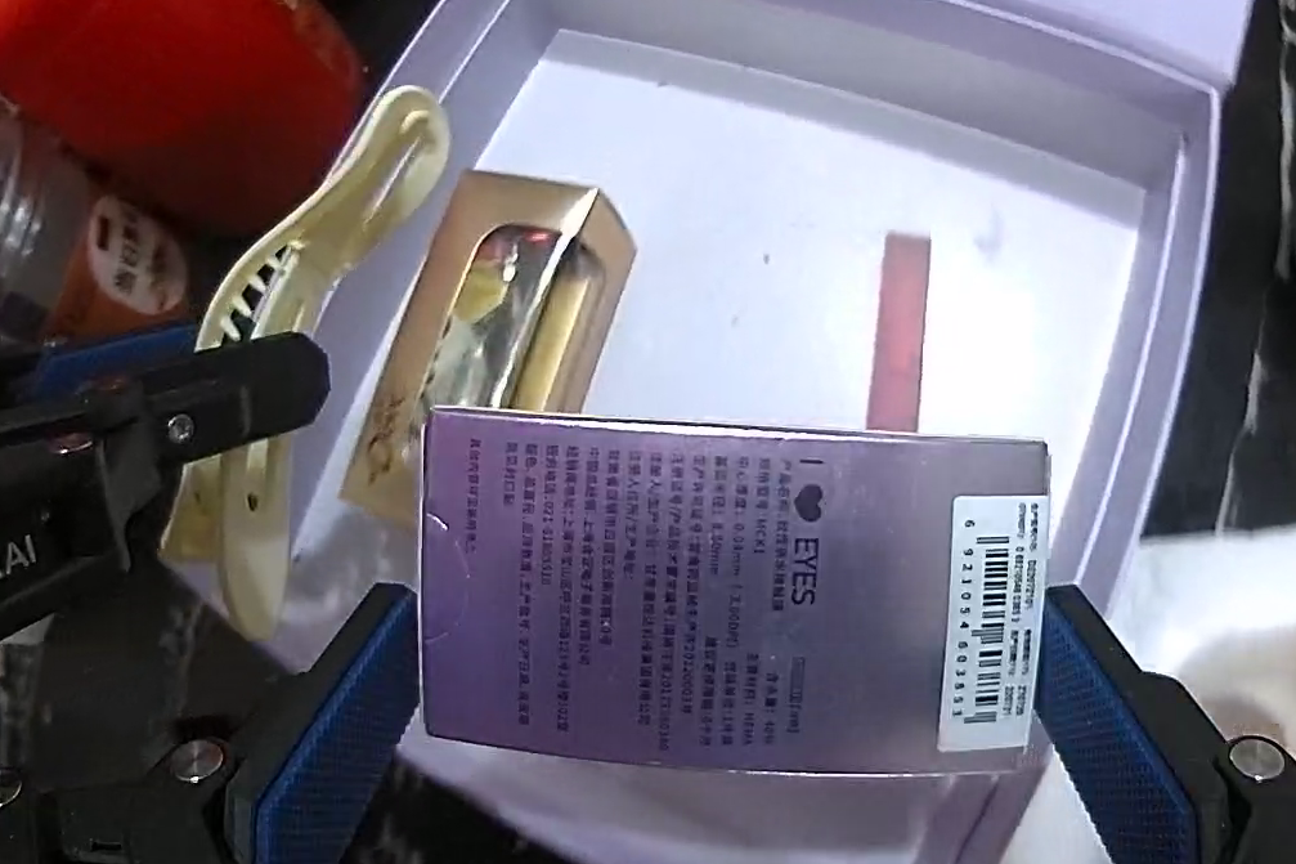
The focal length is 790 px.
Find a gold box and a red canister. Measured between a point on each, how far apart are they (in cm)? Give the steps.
Gold box: pixel (525, 269), depth ~ 19.8 cm
Red canister: pixel (139, 19), depth ~ 16.9 cm
Offset in the image plane ~ 14.3 cm
Depth offset = 19.8 - 16.9 = 2.9 cm
Total distance = sqrt(offset in the image plane**2 + depth offset**2) = sqrt(14.3**2 + 2.9**2) = 14.6 cm
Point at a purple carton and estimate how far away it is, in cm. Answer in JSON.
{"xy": [654, 594], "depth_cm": 10.5}
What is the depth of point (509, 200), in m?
0.204
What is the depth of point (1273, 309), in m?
0.200
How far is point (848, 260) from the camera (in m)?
0.223
